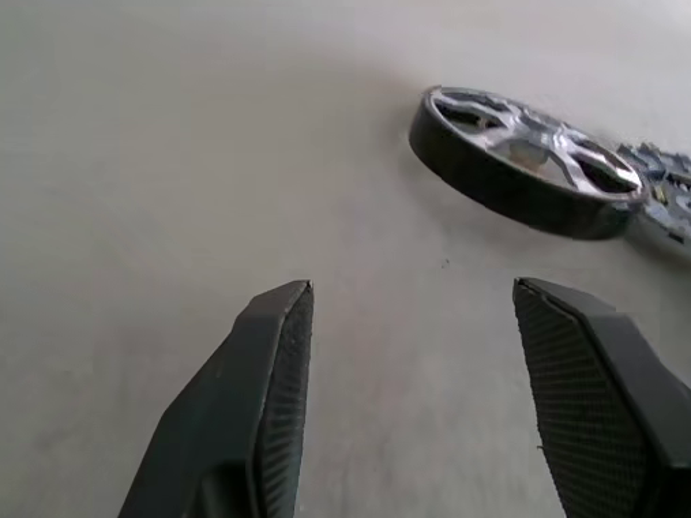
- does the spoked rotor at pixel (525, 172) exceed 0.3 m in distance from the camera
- No.
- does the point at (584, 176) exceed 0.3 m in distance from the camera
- No.
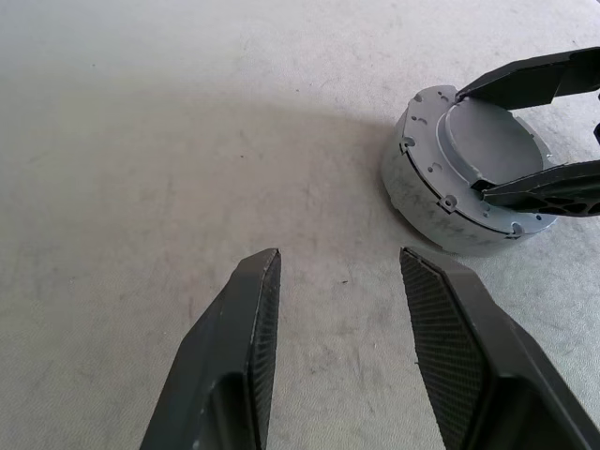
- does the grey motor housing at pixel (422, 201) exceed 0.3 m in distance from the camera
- No.
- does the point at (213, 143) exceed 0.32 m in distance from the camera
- No.
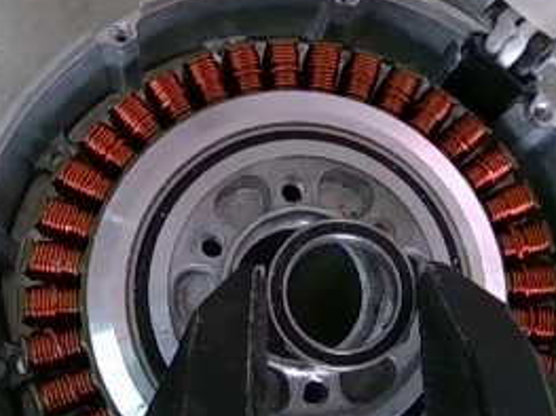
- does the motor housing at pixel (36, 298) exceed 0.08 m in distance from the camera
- Yes.
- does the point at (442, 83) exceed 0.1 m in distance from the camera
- Yes.
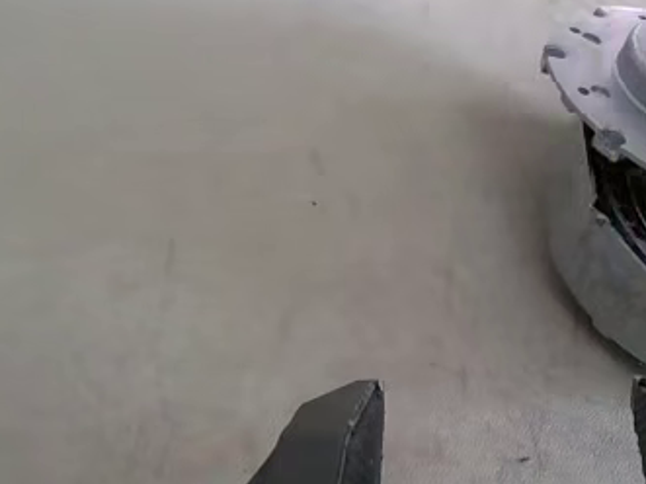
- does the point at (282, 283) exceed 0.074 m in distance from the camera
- Yes.
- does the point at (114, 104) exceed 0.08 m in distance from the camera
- Yes.
